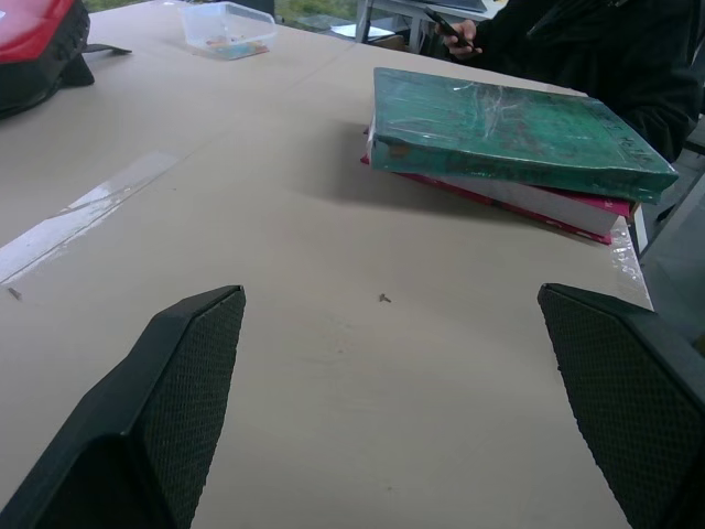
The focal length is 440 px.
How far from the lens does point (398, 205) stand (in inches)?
12.07

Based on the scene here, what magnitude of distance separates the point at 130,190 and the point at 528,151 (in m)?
0.28

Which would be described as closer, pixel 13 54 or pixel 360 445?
pixel 360 445

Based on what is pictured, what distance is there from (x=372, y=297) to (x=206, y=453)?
160mm

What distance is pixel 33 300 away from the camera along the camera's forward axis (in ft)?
0.67

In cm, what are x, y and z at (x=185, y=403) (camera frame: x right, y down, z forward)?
(-2.6, 2.2, 6.8)

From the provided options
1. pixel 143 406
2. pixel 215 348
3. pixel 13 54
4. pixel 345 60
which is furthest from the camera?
pixel 345 60

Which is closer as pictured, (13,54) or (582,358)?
(582,358)

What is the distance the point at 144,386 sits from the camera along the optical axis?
60mm

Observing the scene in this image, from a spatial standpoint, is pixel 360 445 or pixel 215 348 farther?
pixel 360 445

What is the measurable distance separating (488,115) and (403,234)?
15.6 centimetres

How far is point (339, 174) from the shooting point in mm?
327

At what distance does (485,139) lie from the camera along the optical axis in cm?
32.2

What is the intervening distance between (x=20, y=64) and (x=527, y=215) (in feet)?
1.29

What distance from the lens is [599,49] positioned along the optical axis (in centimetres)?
83.4

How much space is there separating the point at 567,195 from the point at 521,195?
0.106 feet

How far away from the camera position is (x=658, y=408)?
6.4 centimetres

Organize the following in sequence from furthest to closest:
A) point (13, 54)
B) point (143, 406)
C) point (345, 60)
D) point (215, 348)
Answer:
point (345, 60) → point (13, 54) → point (215, 348) → point (143, 406)

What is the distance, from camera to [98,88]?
411mm

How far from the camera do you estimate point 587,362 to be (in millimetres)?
83

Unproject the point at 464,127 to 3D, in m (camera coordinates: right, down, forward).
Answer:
(0.086, -0.107, 0.333)

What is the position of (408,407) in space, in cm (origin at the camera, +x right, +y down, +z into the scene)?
(2.3, 5.9, 18.2)

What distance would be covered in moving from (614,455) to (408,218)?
0.761ft
